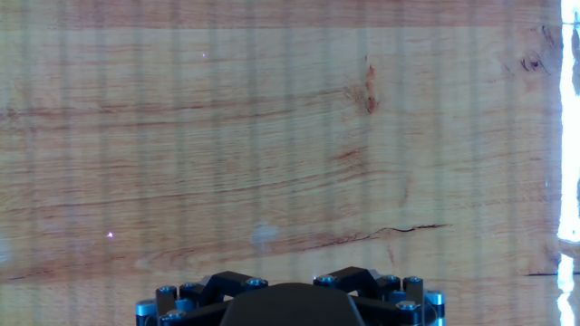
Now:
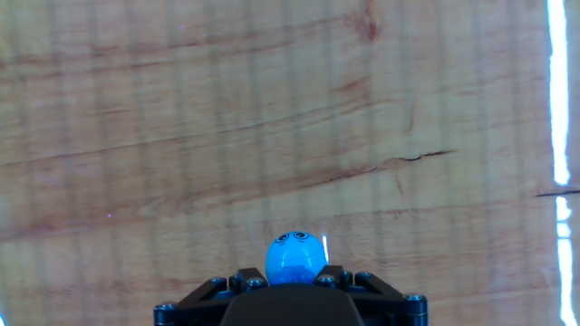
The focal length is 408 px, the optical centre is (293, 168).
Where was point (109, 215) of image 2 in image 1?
[105, 266]
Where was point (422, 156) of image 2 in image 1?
[415, 228]
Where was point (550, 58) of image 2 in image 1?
[549, 140]
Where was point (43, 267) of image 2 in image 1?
[39, 311]
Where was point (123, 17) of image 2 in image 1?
[133, 77]
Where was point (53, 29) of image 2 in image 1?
[66, 84]
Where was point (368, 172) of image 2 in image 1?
[360, 240]
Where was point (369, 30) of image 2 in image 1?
[368, 103]
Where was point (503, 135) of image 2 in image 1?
[496, 212]
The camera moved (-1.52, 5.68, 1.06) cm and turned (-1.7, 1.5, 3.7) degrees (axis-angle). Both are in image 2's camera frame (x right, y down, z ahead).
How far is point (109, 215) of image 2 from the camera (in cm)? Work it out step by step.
In image 1: (105, 266)
Lens distortion: small
Without the rotation = (105, 266) rotated by (1.7, -1.5, -3.7) degrees = (100, 267)
Disparity in y = 267 - 215 = 52 px
Pixels from centre = 267 - 168 = 99 px
Depth = (focal length × move down - pixels from centre × move ahead) / disparity = (408 × 5.68 - 99 × 1.06) / 52 = (2317.44 - 104.94) / 52 = 2212.5 / 52 = 42.5 cm
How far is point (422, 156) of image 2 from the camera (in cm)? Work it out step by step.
In image 1: (415, 228)
Lens distortion: small
Without the rotation = (415, 228) rotated by (1.7, -1.5, -3.7) degrees = (406, 208)
Disparity in y = 208 - 156 = 52 px
Pixels from centre = 208 - 168 = 40 px
Depth = (focal length × move down - pixels from centre × move ahead) / disparity = (408 × 5.68 - 40 × 1.06) / 52 = (2317.44 - 42.4) / 52 = 2275.04 / 52 = 43.8 cm
